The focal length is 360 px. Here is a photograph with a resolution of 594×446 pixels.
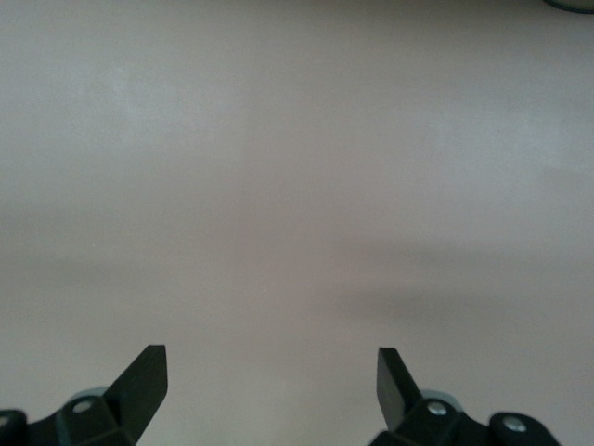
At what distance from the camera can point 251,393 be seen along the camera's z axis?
61.5 centimetres

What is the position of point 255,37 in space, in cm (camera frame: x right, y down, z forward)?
(-6.3, -26.8, 51.3)

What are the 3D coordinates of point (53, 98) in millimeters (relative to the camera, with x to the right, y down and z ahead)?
(-361, -184, 522)

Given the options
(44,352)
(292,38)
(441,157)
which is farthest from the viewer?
(44,352)

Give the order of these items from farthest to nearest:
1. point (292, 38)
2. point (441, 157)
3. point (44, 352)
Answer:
point (44, 352) > point (441, 157) > point (292, 38)

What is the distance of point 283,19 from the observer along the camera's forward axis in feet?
1.672

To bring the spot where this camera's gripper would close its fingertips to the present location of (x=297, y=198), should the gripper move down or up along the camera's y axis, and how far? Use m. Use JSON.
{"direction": "up", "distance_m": 0.100}

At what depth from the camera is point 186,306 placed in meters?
0.584

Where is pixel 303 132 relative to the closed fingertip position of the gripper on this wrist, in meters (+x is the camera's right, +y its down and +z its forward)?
(0.018, -0.198, 0.376)

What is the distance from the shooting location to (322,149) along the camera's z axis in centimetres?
54.5

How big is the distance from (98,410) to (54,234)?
55.7cm

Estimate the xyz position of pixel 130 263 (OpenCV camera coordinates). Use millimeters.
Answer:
(-269, 62, 570)

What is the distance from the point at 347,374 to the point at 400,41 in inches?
21.08

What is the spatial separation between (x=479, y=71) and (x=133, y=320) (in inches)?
26.21

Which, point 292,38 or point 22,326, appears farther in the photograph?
point 22,326

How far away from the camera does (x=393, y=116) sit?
53.8 centimetres

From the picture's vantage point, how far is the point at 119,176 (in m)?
0.545

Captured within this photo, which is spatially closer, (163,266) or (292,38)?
(292,38)

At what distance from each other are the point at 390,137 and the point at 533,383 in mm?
497

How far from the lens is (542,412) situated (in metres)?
0.629

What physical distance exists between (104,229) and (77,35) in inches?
11.08

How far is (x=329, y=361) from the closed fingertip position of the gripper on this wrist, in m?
0.480

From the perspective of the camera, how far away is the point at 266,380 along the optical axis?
24.07 inches

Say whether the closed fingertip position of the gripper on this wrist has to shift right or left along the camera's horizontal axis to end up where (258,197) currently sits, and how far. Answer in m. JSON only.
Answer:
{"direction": "left", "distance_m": 0.052}

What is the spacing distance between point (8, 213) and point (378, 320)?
0.608 metres

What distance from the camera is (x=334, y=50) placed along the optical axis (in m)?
0.519

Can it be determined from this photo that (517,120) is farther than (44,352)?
No
